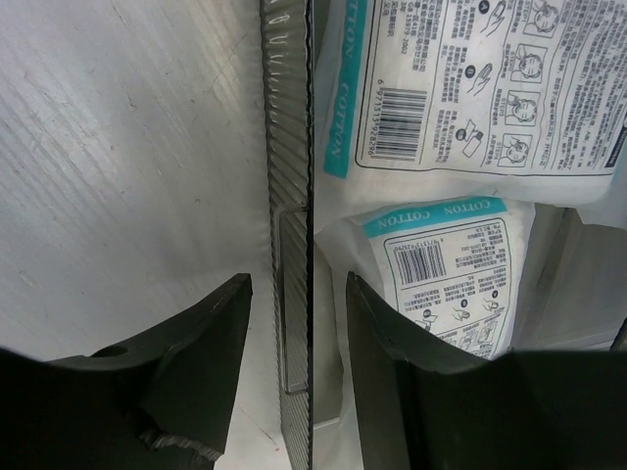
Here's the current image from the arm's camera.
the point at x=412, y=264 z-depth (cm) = 14.7
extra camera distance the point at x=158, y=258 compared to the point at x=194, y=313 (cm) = 4.3
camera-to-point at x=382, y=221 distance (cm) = 14.2
